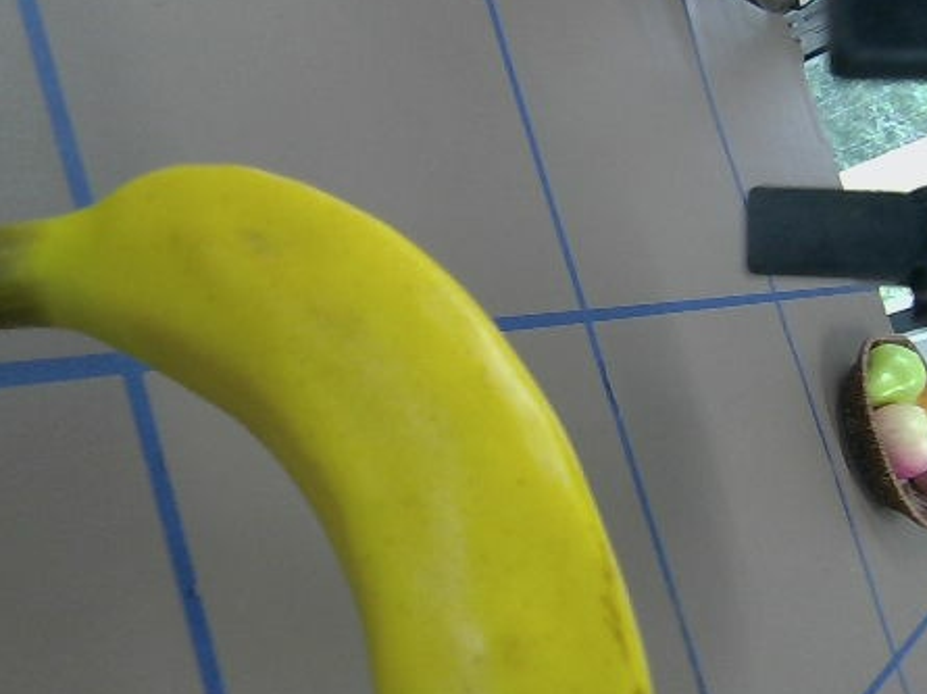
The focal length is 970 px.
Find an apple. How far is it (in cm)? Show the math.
Location: (896, 372)
Edges: (897, 344), (897, 401)
Apparent span = 401 - 344 = 57 px
True span ≈ 6.7 cm
Distance = focal length × true span / apparent span = 970 × 6.7 / 57 = 114.0 cm
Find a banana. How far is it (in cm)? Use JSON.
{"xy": [238, 278], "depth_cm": 13.2}
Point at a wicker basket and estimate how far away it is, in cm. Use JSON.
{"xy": [896, 494], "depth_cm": 105.8}
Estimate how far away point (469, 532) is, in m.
0.114
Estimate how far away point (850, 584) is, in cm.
97.7
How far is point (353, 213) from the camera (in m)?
0.142
